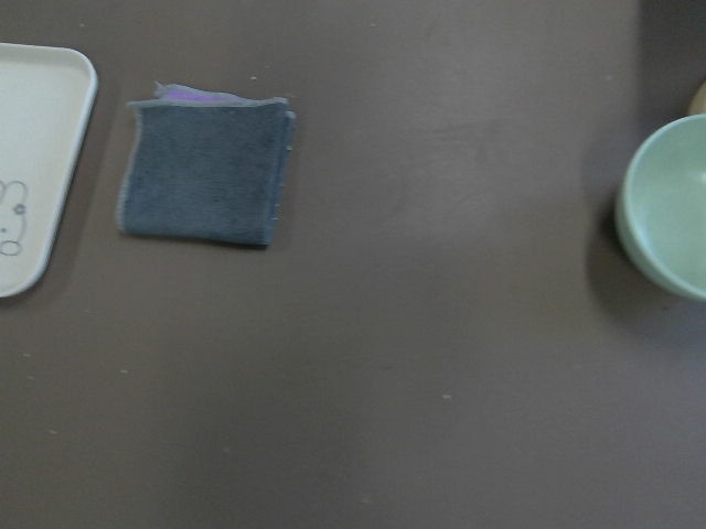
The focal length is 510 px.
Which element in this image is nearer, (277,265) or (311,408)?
(311,408)

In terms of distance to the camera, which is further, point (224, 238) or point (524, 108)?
point (524, 108)

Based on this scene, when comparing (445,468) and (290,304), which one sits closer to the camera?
(445,468)

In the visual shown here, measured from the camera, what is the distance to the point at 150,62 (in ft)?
1.477

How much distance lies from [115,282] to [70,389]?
3.39 inches

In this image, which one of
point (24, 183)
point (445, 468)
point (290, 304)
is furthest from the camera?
point (24, 183)

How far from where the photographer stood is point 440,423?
36.8 cm

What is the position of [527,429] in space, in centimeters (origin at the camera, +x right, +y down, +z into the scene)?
(12.4, 11.9, 36.5)

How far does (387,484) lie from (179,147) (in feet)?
1.009

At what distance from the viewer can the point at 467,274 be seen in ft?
1.291

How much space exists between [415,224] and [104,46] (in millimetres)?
322

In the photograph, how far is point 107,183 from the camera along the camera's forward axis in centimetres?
42.4

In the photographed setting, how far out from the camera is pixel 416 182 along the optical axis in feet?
1.356

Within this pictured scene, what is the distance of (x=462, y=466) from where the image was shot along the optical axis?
360mm

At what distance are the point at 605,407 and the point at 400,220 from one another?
20.2cm

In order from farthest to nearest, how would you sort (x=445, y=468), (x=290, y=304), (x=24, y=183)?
(x=24, y=183), (x=290, y=304), (x=445, y=468)

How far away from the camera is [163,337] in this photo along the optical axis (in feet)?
1.283

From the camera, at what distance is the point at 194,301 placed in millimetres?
397

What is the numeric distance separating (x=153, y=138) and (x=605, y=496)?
0.437 meters

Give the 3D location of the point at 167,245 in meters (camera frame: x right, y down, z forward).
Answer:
(-0.150, -0.014, 0.408)

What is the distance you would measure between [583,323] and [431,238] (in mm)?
129

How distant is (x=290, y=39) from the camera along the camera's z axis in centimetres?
45.0

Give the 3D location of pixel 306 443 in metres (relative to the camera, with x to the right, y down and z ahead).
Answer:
(-0.035, 0.131, 0.368)
